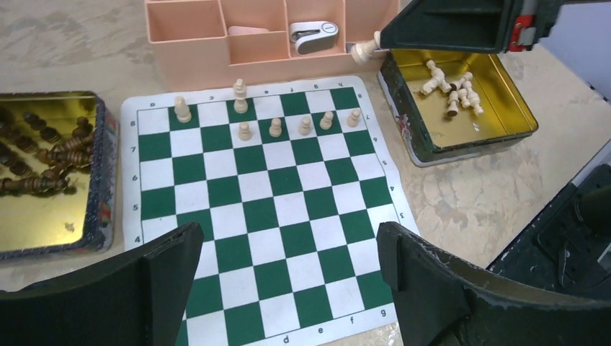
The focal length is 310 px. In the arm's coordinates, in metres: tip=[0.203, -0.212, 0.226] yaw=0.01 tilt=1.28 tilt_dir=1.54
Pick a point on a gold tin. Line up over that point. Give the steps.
Gold tin: pixel (54, 221)
Going straight down, the gripper lands at: (275, 282)
Gap right in the picture ~ -0.237 m
Gap up in the picture ~ 0.054 m
Picture right, in the arm's axes = (cos(yaw), sin(yaw)) = (cos(0.01), sin(0.01)) = (1.000, 0.010)
Picture up, in the arm's axes = (-sin(yaw), cos(yaw)) = (-0.010, 1.000)
Move = gap right * picture right + gap up * picture up = -0.237 * (1.000, 0.010) + 0.054 * (-0.010, 1.000) = (-0.238, 0.052) m
Goal = tip + move = (0.203, -0.212) + (-0.238, 0.052) = (-0.035, -0.160) m
Distance to move = sqrt((-0.238)**2 + 0.052**2) = 0.244 m
Lined up already (within 0.02 m)? 0.244 >= 0.02, so no
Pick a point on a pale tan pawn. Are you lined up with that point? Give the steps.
Pale tan pawn: pixel (327, 118)
Going straight down, the gripper lands at: (275, 282)
Gap right in the picture ~ 0.056 m
Gap up in the picture ~ 0.200 m
Picture right, in the arm's axes = (cos(yaw), sin(yaw)) = (cos(0.01), sin(0.01)) = (1.000, 0.010)
Picture up, in the arm's axes = (-sin(yaw), cos(yaw)) = (-0.010, 1.000)
Move = gap right * picture right + gap up * picture up = 0.056 * (1.000, 0.010) + 0.200 * (-0.010, 1.000) = (0.054, 0.201) m
Goal = tip + move = (0.203, -0.212) + (0.054, 0.201) = (0.257, -0.011) m
Distance to move = sqrt(0.054**2 + 0.201**2) = 0.208 m
Lined up (within 0.02 m)? 0.208 >= 0.02, so no
